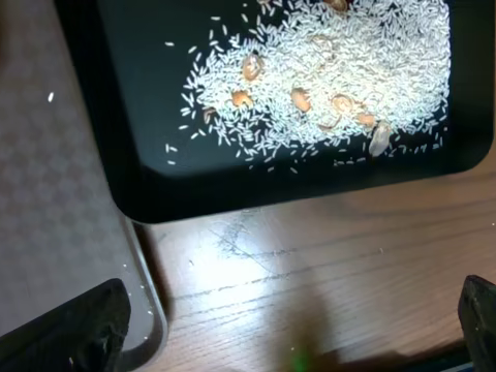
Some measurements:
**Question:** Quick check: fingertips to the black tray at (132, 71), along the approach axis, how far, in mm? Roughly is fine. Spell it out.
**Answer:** one hundred eighty-two millimetres

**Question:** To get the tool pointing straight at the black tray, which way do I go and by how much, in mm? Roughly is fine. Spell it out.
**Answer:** left by one hundred fourteen millimetres and up by forty-five millimetres

